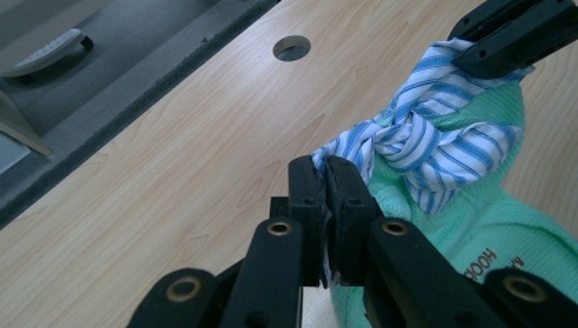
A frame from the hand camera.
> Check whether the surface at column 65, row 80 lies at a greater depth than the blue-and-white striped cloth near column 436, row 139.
Yes.
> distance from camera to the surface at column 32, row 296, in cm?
27cm.
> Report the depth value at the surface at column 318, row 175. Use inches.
4in.
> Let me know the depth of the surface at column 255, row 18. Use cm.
140cm.
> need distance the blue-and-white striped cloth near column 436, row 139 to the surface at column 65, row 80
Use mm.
1678mm.
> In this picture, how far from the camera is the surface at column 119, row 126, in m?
1.20m.
